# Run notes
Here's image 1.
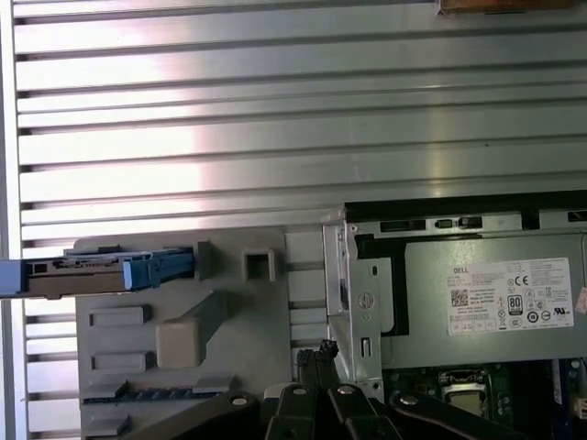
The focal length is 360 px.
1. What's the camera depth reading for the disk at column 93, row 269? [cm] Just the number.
22.2
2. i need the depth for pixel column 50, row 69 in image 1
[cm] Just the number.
38.2
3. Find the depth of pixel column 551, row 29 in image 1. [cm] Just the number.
38.4
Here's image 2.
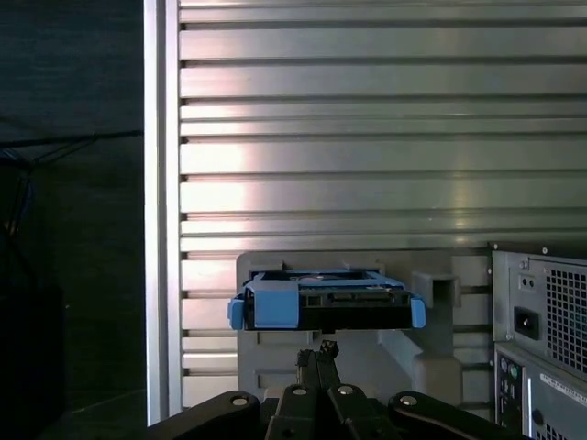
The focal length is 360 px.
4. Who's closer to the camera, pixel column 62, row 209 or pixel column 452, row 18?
pixel column 452, row 18
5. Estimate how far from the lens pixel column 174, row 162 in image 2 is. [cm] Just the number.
37.2
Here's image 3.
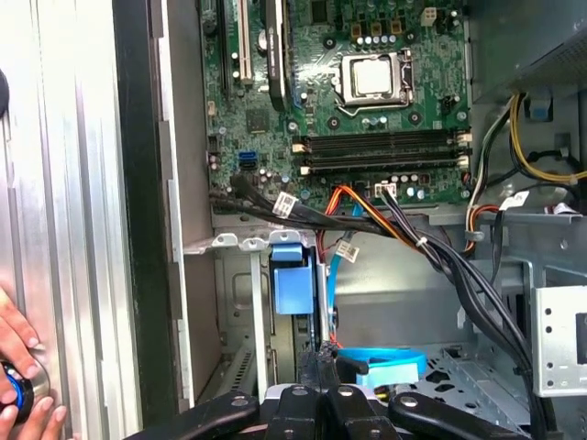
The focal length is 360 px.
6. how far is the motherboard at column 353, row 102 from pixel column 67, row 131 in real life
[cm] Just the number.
29.3
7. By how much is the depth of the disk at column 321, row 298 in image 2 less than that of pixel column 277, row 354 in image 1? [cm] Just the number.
15.2
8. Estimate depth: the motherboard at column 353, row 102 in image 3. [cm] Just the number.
33.9
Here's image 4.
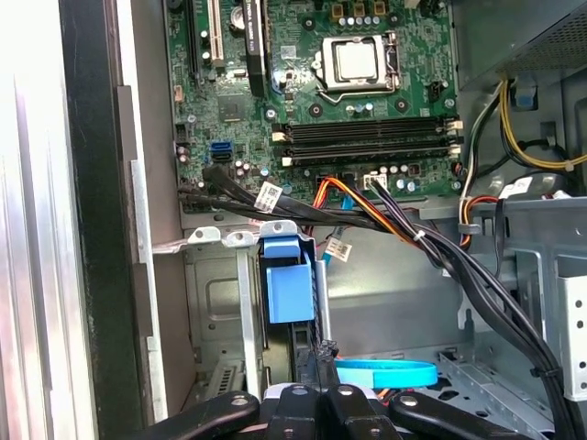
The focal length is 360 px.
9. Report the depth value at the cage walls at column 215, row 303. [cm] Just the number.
32.5
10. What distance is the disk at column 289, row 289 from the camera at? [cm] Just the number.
17.2
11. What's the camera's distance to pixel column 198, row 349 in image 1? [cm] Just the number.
23.2
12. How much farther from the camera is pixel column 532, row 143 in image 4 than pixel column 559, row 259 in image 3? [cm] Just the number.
10.8
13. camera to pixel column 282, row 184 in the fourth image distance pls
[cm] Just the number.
31.2
